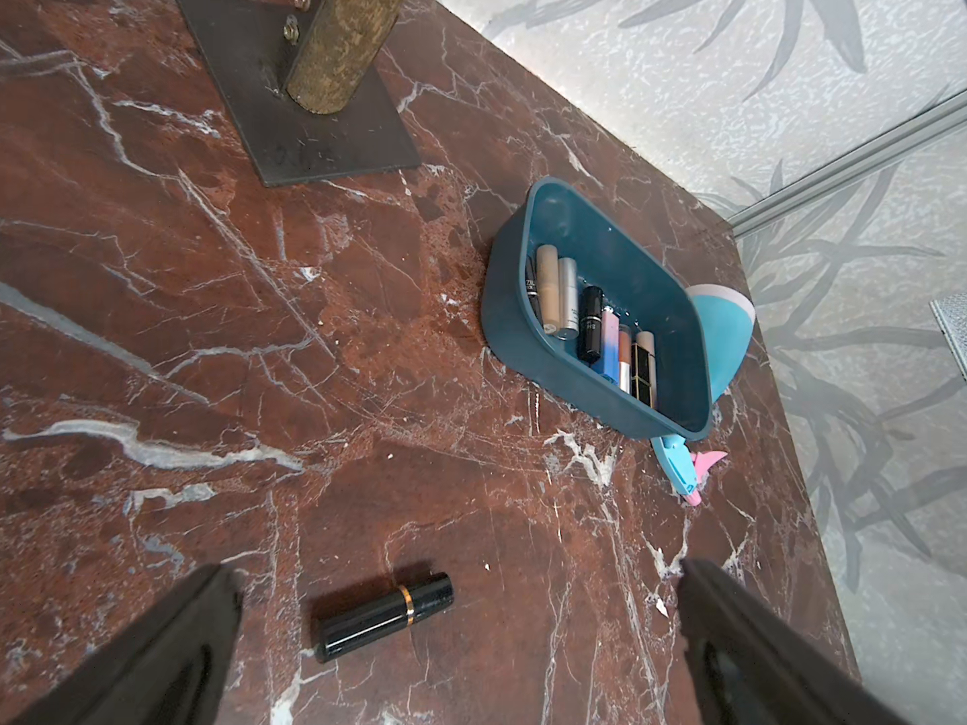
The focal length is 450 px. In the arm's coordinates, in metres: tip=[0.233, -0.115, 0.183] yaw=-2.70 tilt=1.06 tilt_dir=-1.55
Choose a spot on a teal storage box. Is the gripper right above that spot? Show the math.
Teal storage box: pixel (558, 218)
Going straight down, the gripper lands at: (247, 574)
Error right in the image ~ 0.215 m
Error up in the image ~ 0.277 m
Image right, in the arm's axes = (cos(yaw), sin(yaw)) = (cos(-2.70), sin(-2.70)) = (-0.904, -0.427)
Image up, in the arm's axes = (-sin(yaw), cos(yaw)) = (0.427, -0.904)
Move = error right * image right + error up * image up = 0.215 * (-0.904, -0.427) + 0.277 * (0.427, -0.904) = (-0.076, -0.342) m
Target = tip + move = (0.233, -0.115) + (-0.076, -0.342) = (0.157, -0.457) m
Length of the move = sqrt((-0.076)**2 + (-0.342)**2) = 0.350 m
Lined up (within 0.02 m)? 0.350 >= 0.02, so no
